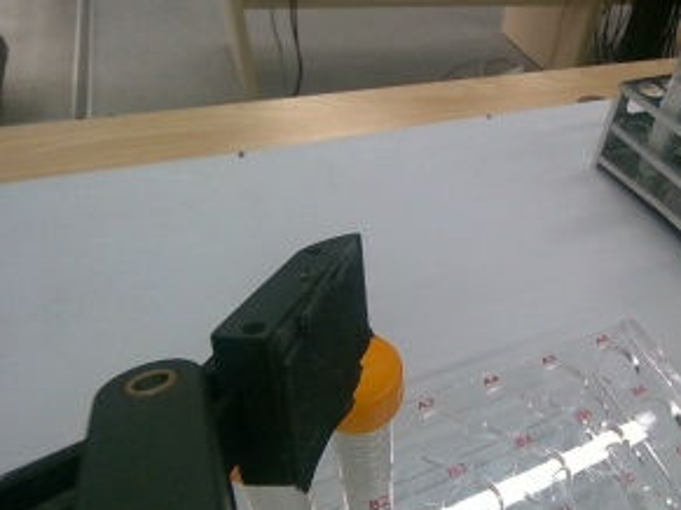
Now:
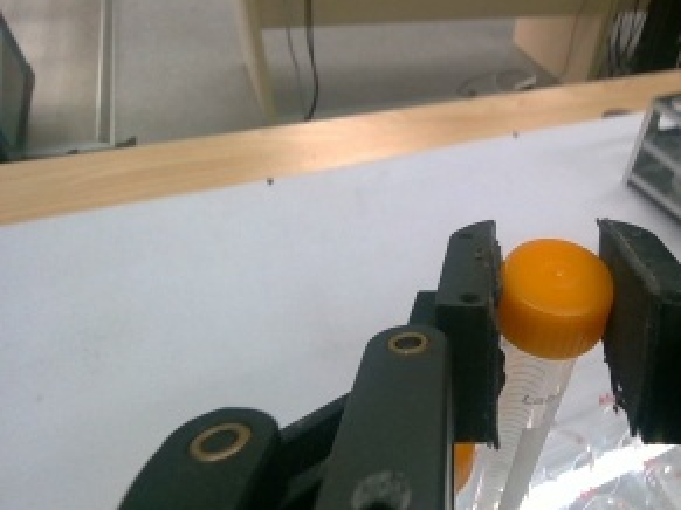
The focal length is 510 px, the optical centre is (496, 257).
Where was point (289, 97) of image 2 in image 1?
[272, 77]
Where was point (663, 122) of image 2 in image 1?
[631, 107]
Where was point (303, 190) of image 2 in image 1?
[273, 164]
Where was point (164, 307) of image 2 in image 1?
[129, 272]
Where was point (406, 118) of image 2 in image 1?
[382, 97]
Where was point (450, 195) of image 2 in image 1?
[421, 172]
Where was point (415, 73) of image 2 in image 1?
[402, 59]
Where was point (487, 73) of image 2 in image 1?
[475, 61]
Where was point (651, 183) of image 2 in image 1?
[619, 166]
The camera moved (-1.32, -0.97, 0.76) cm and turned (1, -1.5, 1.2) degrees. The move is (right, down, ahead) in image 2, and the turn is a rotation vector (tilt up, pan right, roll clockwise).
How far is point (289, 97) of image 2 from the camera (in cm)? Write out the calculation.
Same point in image 1: (272, 77)
Lens distortion: small
With the camera's turn undone = (272, 77) rotated by (-1, 1.5, -1.2) degrees = (285, 93)
Disparity in x = 285 - 289 = -4 px, too small to triangulate
Estimated depth ~ 172.0 cm
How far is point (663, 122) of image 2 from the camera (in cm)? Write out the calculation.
Same point in image 1: (631, 107)
Lens distortion: small
With the camera's turn undone = (631, 107) rotated by (-1, 1.5, -1.2) degrees = (642, 113)
Disparity in x = 642 - 663 = -21 px
Pixels from centre = 642 - 496 = 146 px
Depth = (focal length * move right - pixels from centre * move ahead) / disparity = (510 * (-1.32) - 146 * 0.76) / (-21) = (-673.2 - 110.96) / (-21) = -784.16 / (-21) = 37.3 cm
